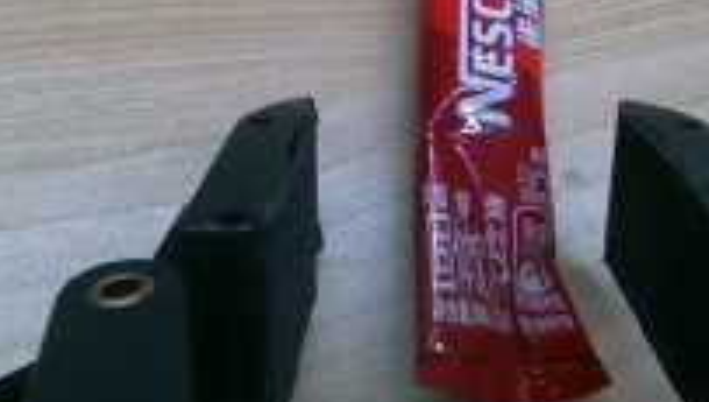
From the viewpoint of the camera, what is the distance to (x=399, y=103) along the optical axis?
0.124 m

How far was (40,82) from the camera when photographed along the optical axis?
0.400 feet

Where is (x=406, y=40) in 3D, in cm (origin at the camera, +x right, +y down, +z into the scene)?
(0.9, -2.8, 13.0)

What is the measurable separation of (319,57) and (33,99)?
4.6 cm

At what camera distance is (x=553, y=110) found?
0.413 ft

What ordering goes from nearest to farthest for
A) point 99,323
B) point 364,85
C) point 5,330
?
point 99,323 < point 5,330 < point 364,85

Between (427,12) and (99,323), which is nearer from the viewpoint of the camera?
(99,323)

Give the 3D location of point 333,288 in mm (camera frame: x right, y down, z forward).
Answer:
(-3, 12, 110)

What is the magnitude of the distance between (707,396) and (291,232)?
0.044 metres

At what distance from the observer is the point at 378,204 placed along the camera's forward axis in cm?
11.6

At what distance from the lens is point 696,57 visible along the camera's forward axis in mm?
133

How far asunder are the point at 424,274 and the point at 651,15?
0.075 meters

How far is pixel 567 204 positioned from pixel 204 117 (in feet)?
0.193

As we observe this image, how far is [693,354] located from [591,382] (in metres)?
0.021

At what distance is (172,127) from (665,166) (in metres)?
0.074

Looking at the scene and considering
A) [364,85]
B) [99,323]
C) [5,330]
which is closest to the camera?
[99,323]

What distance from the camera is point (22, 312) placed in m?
0.106

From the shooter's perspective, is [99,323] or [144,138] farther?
[144,138]

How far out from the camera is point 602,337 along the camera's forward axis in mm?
109

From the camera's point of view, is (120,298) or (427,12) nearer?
(120,298)

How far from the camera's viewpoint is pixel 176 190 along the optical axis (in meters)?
0.115

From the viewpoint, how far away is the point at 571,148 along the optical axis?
0.123m

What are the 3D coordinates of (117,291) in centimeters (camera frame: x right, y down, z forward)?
(-2.1, 0.8, 7.0)
